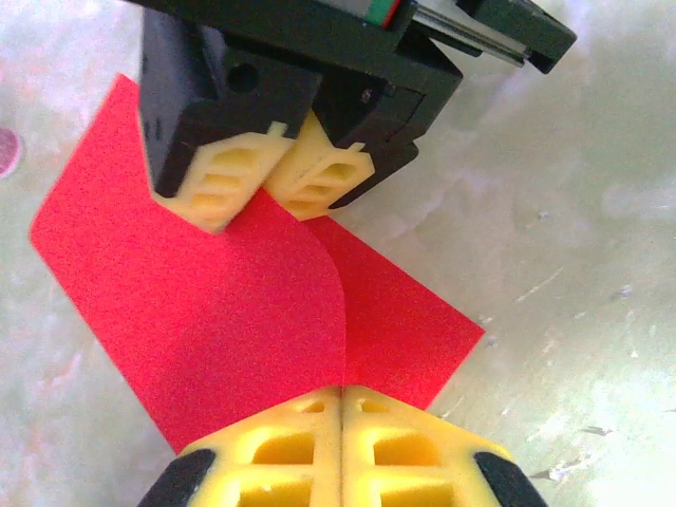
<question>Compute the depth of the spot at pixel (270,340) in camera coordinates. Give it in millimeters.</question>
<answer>148 millimeters.</answer>
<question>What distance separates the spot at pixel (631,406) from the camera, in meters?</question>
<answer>0.112 meters.</answer>
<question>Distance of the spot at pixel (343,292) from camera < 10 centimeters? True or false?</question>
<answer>False.</answer>
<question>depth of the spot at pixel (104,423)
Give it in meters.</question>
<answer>0.174 meters.</answer>
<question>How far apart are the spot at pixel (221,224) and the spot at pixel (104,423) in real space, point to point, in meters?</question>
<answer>0.110 meters.</answer>
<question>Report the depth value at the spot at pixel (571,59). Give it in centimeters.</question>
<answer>13.7 centimeters.</answer>
